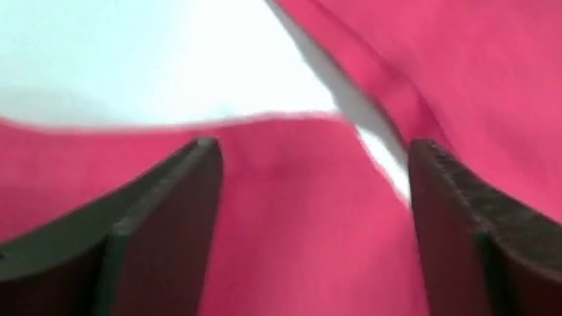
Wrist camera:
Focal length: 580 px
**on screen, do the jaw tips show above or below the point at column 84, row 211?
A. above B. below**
A. above

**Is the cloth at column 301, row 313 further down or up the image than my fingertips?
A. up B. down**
B. down

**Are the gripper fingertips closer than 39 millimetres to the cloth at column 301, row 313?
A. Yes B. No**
B. No

